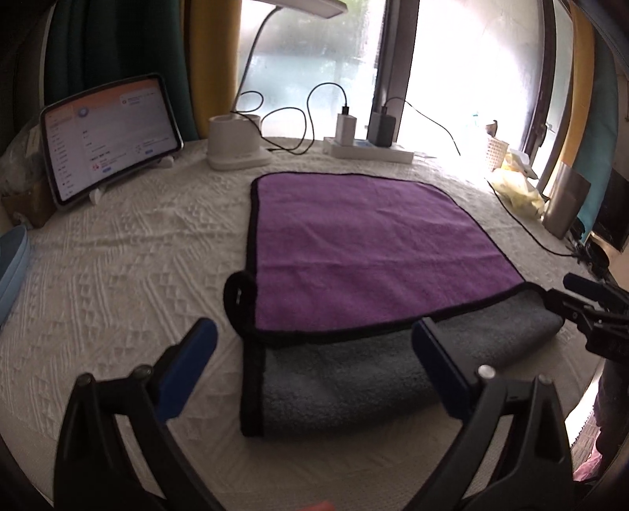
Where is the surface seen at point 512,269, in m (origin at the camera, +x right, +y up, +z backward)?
(0.237, -0.017, -0.214)

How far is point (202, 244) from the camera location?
201 mm

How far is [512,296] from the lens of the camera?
176 mm

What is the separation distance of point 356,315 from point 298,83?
1.939ft

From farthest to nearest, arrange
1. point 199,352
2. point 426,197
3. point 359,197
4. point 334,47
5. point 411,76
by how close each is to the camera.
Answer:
point 411,76 → point 334,47 → point 426,197 → point 359,197 → point 199,352

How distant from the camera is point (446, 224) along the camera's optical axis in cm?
26.7

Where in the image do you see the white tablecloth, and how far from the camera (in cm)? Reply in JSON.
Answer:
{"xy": [117, 275], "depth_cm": 15.7}

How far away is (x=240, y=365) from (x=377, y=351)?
0.266 ft

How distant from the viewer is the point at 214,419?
0.322ft

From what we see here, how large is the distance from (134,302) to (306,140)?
1.501ft

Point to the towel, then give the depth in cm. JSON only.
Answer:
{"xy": [354, 243], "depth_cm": 21.8}

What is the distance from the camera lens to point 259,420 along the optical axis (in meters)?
0.09

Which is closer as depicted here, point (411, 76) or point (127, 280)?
point (127, 280)

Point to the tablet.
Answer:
[109, 133]

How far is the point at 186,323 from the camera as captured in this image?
141 mm

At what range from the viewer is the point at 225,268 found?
0.600 feet

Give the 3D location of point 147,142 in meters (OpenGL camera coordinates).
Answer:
(-0.275, 0.188, -0.300)

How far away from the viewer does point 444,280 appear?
19.3 cm

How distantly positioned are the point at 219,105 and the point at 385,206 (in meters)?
0.37

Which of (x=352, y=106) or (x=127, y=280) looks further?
(x=352, y=106)
